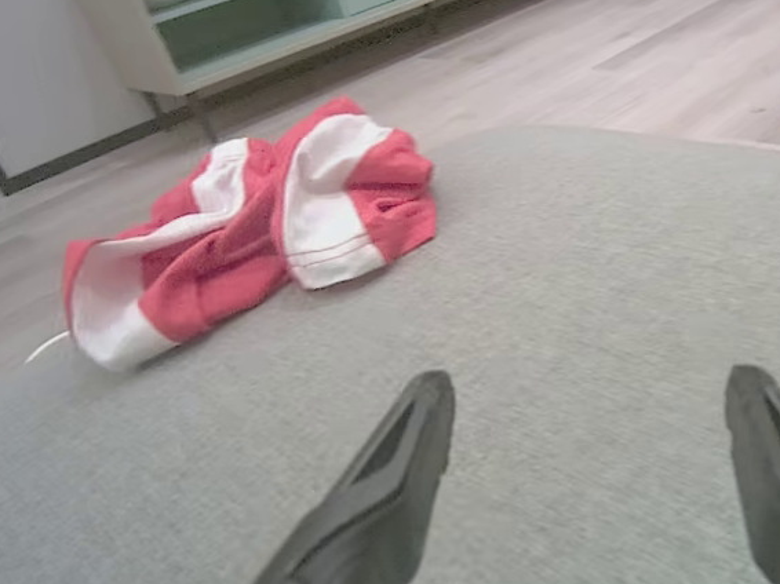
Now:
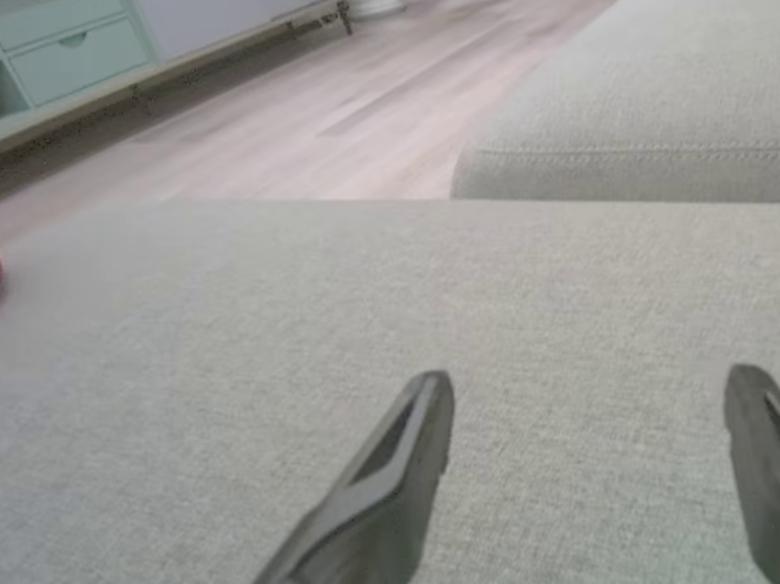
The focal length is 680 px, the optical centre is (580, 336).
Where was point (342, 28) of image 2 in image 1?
out of view
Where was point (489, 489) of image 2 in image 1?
out of view
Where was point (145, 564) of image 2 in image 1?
hidden
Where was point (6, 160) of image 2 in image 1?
[314, 62]
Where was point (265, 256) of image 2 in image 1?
[727, 200]
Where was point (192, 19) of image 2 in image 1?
out of view
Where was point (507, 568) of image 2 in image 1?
out of view
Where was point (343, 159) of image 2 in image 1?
[620, 94]
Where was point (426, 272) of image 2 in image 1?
out of view
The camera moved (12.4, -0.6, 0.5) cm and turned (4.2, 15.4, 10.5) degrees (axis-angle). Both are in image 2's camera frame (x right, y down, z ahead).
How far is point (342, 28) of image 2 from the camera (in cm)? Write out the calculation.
Same point in image 1: out of view, so can't triangulate
Depth ≈ 313.8 cm
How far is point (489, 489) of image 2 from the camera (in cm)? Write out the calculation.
Same point in image 1: out of view, so can't triangulate
Depth ≈ 17.2 cm
